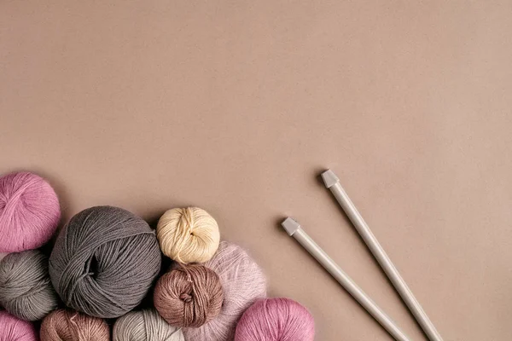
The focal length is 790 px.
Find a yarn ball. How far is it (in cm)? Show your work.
Location: (104, 262)
Edge pixels: (70, 306), (139, 217)
Span in pixels = sqrt((139 - 70)**2 + (306 - 217)**2) = 113 px
Actual span ~ 10.8 cm
Depth = focal length * actual span / span in pixels = 790 * 10.8 / 113 = 75.5 cm
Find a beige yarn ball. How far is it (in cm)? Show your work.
Location: (188, 234)
Edge pixels: (157, 225), (218, 244)
Span in pixels = sqrt((218 - 157)**2 + (244 - 225)**2) = 64 px
Actual span ~ 6.3 cm
Depth = focal length * actual span / span in pixels = 790 * 6.3 / 64 = 77.8 cm
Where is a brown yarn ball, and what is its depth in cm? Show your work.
Location: (189, 296)
Edge pixels: (154, 303), (221, 289)
Span in pixels = sqrt((221 - 154)**2 + (303 - 289)**2) = 68 px
Actual span ~ 6.6 cm
Depth = focal length * actual span / span in pixels = 790 * 6.6 / 68 = 76.7 cm
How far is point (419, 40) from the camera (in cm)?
77.9
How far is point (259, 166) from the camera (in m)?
0.812
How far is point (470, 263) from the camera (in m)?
0.805
